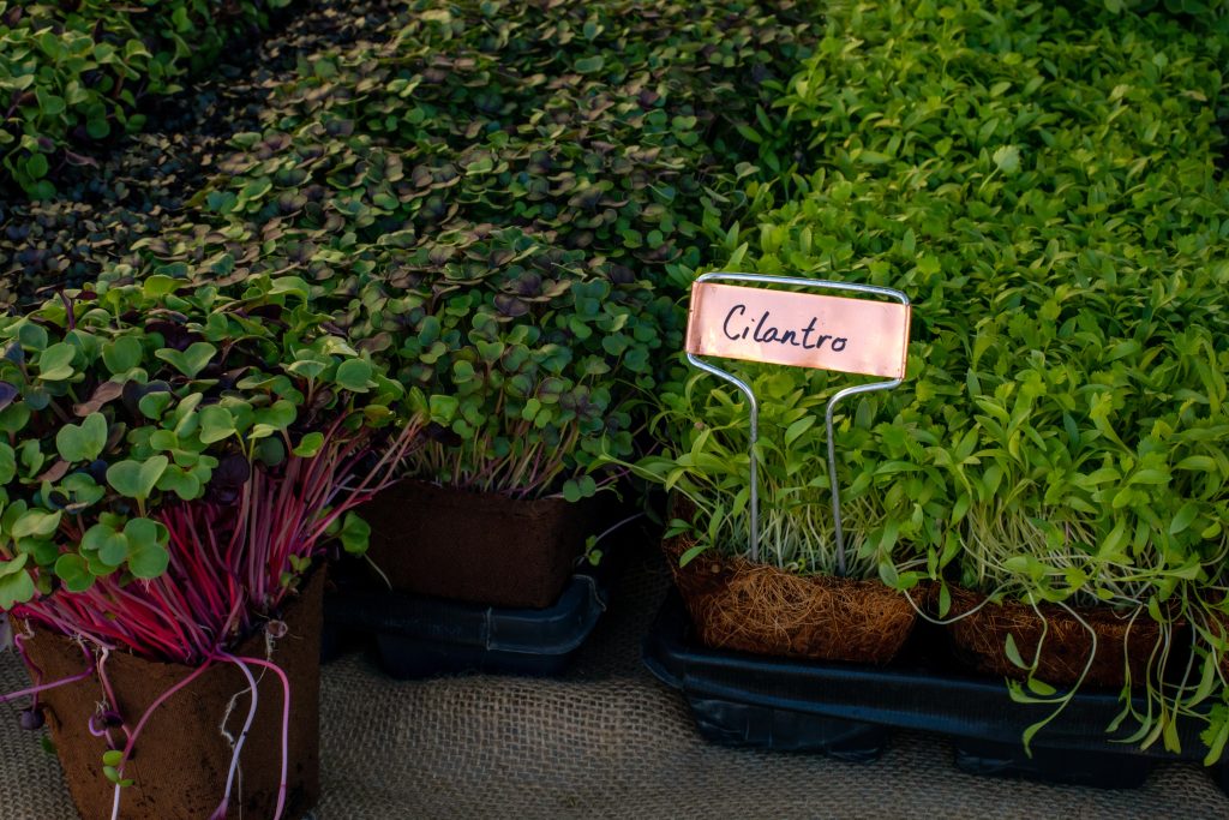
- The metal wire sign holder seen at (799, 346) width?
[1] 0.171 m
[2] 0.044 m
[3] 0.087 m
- [3] 0.087 m
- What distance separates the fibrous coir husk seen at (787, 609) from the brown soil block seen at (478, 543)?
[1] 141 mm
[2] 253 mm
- [1] 141 mm
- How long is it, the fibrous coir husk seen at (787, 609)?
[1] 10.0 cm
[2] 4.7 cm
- [1] 10.0 cm
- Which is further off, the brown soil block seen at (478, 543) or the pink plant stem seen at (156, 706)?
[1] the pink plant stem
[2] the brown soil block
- [2] the brown soil block
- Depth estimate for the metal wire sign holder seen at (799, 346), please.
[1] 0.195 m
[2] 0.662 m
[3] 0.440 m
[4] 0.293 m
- [2] 0.662 m
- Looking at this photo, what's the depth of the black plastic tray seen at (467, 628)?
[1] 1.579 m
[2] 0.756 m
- [2] 0.756 m
